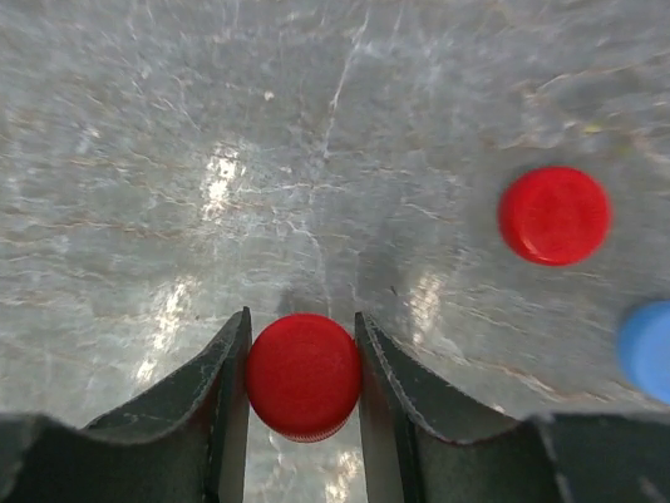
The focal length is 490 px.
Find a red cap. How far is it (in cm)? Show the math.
Position in the image: (303, 369)
Opposite edges: (276, 430), (331, 320)
Apparent span = sqrt((331 - 276)**2 + (430 - 320)**2) = 123 px
Actual span ~ 3.2 cm
Distance from the camera = focal length * actual span / apparent span = 490 * 3.2 / 123 = 12.7 cm
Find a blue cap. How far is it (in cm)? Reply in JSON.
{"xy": [668, 338], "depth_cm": 15.5}
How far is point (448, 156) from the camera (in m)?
0.164
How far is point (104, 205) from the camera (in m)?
0.176
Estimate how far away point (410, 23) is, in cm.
16.1
